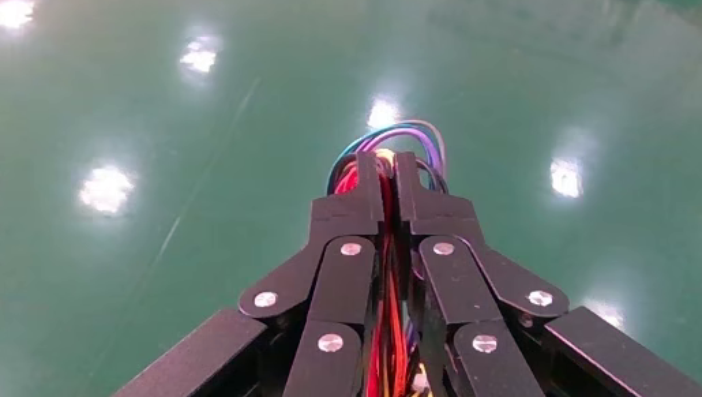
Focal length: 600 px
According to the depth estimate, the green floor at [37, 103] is 1.84 m from the camera.
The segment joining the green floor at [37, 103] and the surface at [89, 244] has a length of 0.61 m.
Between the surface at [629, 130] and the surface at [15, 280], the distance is 2.43 m.
